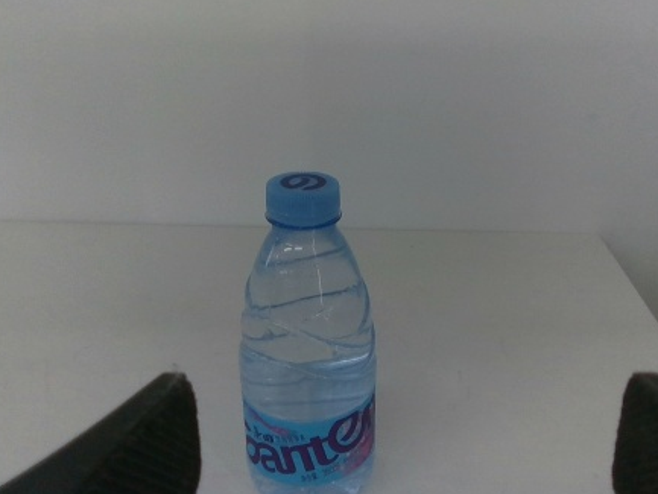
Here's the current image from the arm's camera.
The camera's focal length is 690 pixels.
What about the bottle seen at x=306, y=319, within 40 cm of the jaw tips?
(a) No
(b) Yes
b
